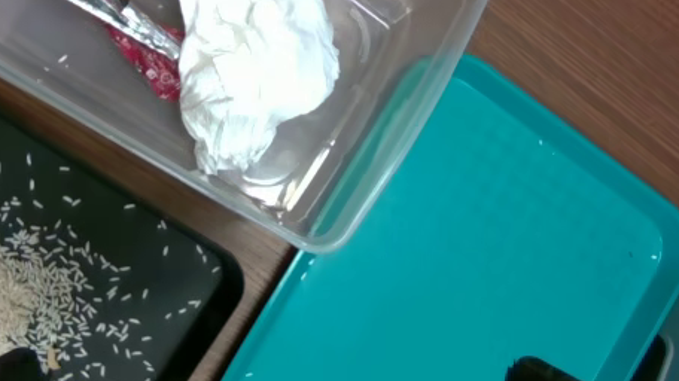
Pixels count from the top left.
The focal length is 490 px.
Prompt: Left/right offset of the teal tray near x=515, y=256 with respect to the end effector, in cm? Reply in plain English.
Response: Around 19.3 centimetres to the right.

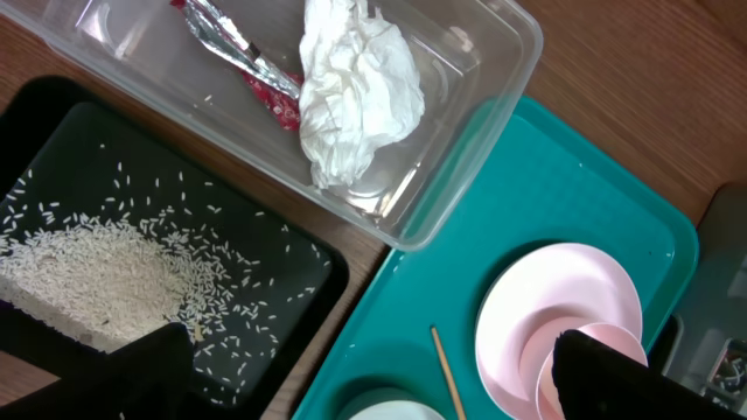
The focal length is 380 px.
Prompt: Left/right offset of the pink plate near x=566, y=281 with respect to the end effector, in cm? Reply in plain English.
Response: Around 19.6 centimetres to the right.

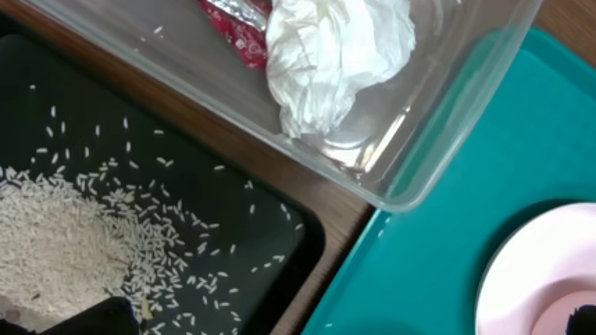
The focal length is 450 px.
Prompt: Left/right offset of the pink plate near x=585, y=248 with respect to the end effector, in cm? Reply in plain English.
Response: Around 19.8 centimetres to the right.

